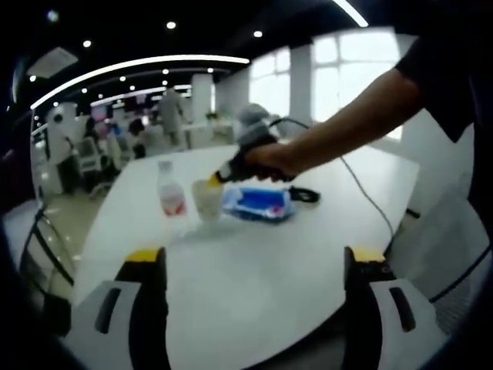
For the white paper cup at column 208, row 196, the width is 2.4 in.
Relative to the camera, the thin white strip at column 166, row 58 sits at a depth of 113.9 in.
The distance of the thin white strip at column 166, row 58 from the bottle at column 170, row 192 is about 181.4 in.
The camera is separated from the white paper cup at column 208, row 196 by 13.4 in.
